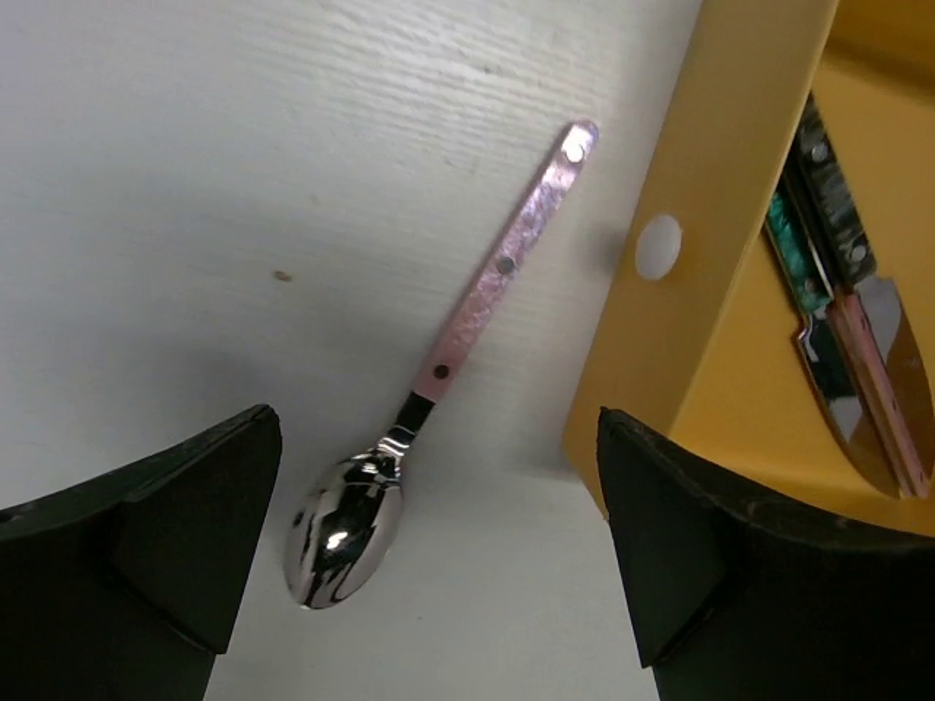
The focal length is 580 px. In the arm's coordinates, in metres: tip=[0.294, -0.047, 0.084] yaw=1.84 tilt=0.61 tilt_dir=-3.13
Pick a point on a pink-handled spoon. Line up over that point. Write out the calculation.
Pink-handled spoon: at (345, 525)
Going straight down, the gripper lands at: (409, 342)
Error right in the image: about -0.028 m
Error up in the image: about -0.065 m
Image right, in the arm's axes = (cos(yaw), sin(yaw)) = (cos(1.84), sin(1.84)) = (-0.266, 0.964)
Image up, in the arm's axes = (-sin(yaw), cos(yaw)) = (-0.964, -0.266)
Move = error right * image right + error up * image up = -0.028 * (-0.266, 0.964) + (-0.065) * (-0.964, -0.266) = (0.070, -0.010) m
New position = tip + move = (0.294, -0.047) + (0.070, -0.010) = (0.364, -0.057) m
Length of the move = sqrt(0.070^2 + (-0.010)^2) = 0.071 m
Lined up already (within 0.02 m)? 0.071 >= 0.02, so no
